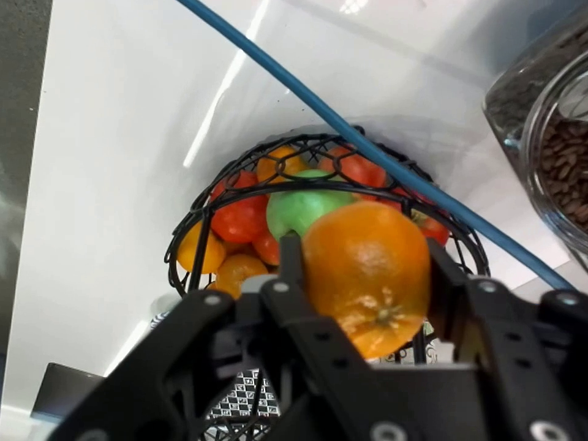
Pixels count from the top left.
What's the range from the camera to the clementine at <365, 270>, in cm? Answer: The clementine at <365, 270> sits about 14.0 cm away.
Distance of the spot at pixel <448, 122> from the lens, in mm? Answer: I'd say 412 mm.
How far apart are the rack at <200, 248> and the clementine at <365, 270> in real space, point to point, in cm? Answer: 22.8 cm or so.
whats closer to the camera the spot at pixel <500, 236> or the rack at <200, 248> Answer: The spot at pixel <500, 236> is closer to the camera.
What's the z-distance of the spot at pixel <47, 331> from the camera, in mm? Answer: The depth is 850 mm.
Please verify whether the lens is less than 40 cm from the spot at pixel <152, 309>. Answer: nope
